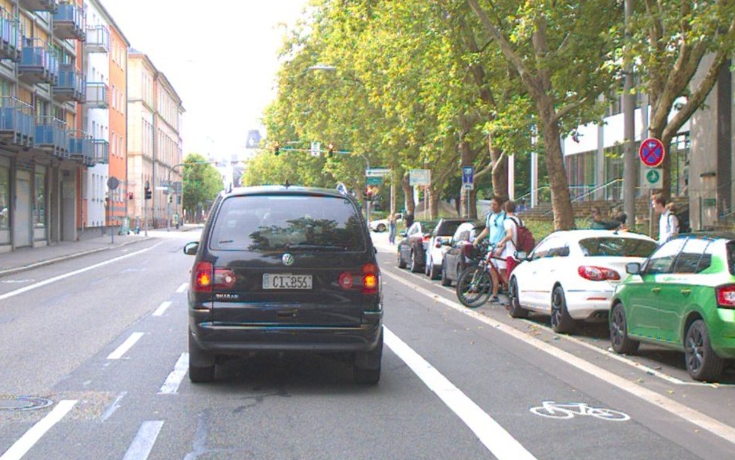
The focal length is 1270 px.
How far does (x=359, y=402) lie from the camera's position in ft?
34.1

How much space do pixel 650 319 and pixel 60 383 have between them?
6.83 m

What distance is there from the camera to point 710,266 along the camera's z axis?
13343 mm

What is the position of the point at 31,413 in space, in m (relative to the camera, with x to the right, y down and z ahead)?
(-2.51, 1.31, 9.38)

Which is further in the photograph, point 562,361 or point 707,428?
point 562,361

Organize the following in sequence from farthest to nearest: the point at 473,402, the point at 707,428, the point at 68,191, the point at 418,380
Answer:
the point at 68,191 > the point at 418,380 > the point at 473,402 > the point at 707,428

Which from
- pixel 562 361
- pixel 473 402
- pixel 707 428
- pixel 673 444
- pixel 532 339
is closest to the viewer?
pixel 673 444

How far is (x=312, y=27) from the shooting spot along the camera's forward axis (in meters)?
73.9

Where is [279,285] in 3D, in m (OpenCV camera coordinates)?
(-0.74, 0.44, 10.57)

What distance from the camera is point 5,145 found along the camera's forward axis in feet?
143

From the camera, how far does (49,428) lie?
8.81 meters

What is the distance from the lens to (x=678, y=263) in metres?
14.1

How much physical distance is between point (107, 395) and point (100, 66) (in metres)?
62.4

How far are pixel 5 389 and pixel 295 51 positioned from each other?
67639 mm

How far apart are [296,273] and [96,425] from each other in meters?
2.25

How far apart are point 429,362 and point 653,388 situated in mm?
2409

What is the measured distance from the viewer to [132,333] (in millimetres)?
15849

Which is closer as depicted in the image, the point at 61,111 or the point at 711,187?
the point at 711,187

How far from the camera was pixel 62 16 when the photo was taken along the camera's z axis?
54.6 m

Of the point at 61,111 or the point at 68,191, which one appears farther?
the point at 68,191

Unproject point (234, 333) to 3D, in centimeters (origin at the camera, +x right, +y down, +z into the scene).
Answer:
(-109, 81, 1034)

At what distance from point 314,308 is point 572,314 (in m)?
7.96

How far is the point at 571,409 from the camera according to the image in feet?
34.3
